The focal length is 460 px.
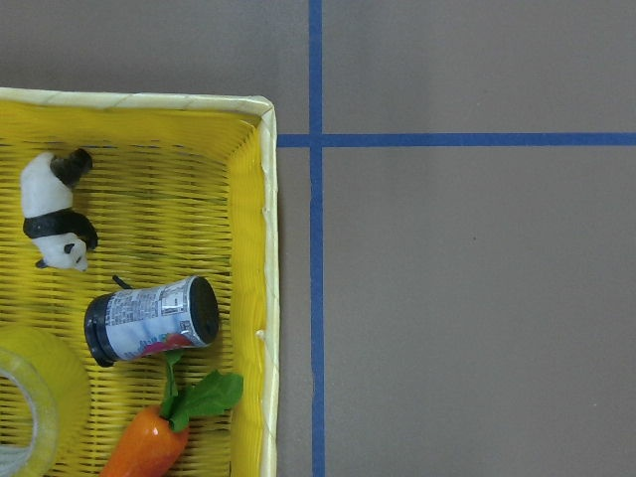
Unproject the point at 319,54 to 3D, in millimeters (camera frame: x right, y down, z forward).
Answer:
(1, -139, 347)

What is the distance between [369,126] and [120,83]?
0.624 feet

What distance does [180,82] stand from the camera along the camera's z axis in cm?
34.5

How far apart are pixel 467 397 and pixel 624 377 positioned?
0.127m

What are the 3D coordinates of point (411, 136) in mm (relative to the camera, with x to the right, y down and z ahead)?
(72, -77, 352)

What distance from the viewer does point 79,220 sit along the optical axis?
31.6 centimetres

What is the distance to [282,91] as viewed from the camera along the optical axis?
348mm

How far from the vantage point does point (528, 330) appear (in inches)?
14.15

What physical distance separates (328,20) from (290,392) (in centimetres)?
28.5

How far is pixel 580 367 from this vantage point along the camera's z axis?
0.361 metres

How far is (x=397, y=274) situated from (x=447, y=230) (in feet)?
0.172

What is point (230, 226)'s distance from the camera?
337mm

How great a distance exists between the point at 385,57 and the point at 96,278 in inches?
10.76

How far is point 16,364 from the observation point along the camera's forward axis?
303 mm

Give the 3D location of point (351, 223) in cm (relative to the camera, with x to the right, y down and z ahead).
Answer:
(2.6, -1.1, 35.2)

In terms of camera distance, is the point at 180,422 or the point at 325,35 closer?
the point at 180,422

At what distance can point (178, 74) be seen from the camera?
345mm

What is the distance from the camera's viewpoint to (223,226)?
0.341m

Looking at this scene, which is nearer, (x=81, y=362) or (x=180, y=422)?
(x=180, y=422)

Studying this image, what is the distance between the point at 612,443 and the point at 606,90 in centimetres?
27.8
